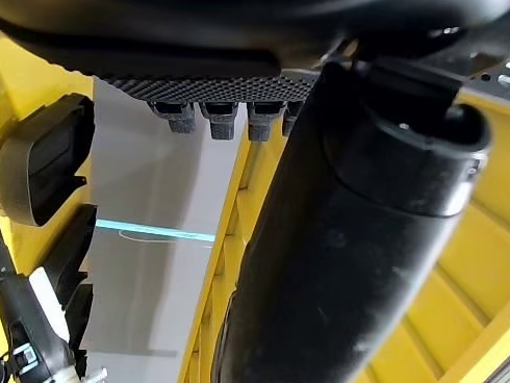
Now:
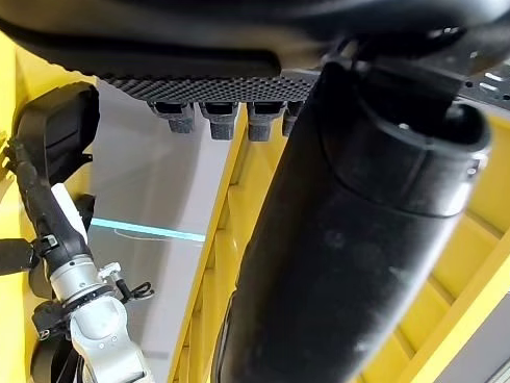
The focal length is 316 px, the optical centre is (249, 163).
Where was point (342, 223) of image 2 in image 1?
on the gripper
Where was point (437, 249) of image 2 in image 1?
on the gripper
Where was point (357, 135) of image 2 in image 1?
on the gripper
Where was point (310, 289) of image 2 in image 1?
on the gripper
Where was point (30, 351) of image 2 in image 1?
hidden
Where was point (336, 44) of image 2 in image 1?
on the gripper
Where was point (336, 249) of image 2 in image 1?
on the gripper
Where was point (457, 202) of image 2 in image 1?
on the gripper
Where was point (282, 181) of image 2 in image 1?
on the gripper
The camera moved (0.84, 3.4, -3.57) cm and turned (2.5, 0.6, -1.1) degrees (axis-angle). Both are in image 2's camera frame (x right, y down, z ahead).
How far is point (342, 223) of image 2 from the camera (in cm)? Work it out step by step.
In image 1: it moves with the camera, so can't triangulate
Estimated depth: about 6.8 cm
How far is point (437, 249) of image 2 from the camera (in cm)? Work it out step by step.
In image 1: it moves with the camera, so can't triangulate
Estimated depth: about 7.0 cm
